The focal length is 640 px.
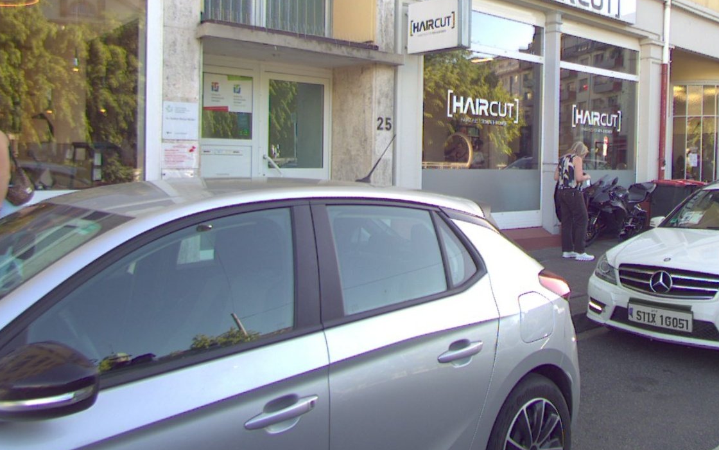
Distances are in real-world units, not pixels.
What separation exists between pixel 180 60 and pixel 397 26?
9.33ft

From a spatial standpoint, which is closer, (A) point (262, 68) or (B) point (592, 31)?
(A) point (262, 68)

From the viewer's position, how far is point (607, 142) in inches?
530

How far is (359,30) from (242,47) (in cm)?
152

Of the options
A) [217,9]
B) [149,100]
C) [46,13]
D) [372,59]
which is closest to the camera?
[149,100]

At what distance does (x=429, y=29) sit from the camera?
24.6ft

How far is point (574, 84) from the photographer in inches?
574

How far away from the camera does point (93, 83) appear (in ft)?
26.9

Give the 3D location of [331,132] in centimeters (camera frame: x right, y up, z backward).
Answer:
(-36, 117, -830)

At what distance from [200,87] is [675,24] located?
9.77 m

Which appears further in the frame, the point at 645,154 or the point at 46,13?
the point at 645,154

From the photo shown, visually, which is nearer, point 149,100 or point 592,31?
point 149,100

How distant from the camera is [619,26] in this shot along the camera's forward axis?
431 inches

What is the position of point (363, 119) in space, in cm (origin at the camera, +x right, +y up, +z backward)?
(4, 126, -783)

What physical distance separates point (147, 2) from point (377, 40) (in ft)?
8.89

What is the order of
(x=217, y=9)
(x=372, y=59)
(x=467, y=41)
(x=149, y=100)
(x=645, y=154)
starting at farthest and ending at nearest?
(x=645, y=154) > (x=467, y=41) > (x=372, y=59) > (x=217, y=9) > (x=149, y=100)

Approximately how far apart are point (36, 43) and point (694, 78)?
547 inches

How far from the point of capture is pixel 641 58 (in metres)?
11.5

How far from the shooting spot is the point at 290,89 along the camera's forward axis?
9.21 metres

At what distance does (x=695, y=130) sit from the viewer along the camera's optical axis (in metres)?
16.6

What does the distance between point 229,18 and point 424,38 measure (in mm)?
2496

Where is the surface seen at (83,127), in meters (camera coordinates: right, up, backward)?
(-3.61, 1.25, -8.60)

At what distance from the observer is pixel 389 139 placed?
25.5 feet
